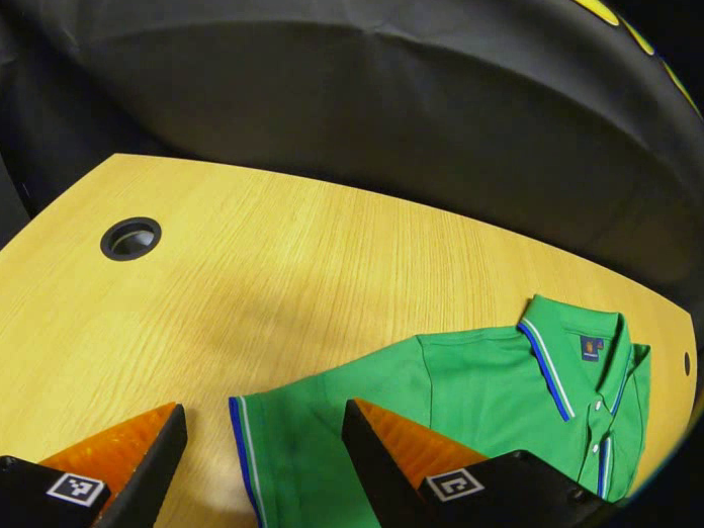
The distance between the lens and the spot at x=316, y=508 is 114 millimeters.
In the real scene, the black cloth wall at x=331, y=89 and the green polo shirt at x=481, y=391 are separated by 283 millimeters, point to point.
The spot at x=440, y=335 lies at a distance from the wooden table at x=188, y=313 of about 160 millimeters.
The depth of the black cloth wall at x=331, y=89 exceeds that of the green polo shirt at x=481, y=391 by 69 millimeters.
Of the two, the spot at x=179, y=93 and the wooden table at x=188, y=313, the farther is the spot at x=179, y=93.
